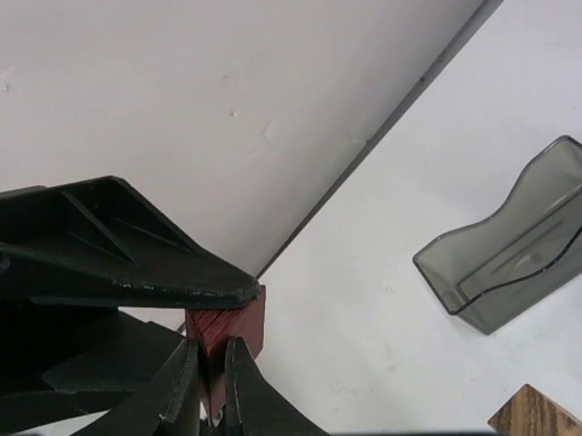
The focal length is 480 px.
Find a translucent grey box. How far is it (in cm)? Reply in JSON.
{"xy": [489, 269], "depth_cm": 45.9}
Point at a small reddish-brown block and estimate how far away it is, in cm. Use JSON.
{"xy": [212, 327], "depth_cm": 14.7}
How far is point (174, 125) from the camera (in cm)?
65.9
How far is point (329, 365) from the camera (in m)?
0.566
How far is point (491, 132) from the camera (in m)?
0.522
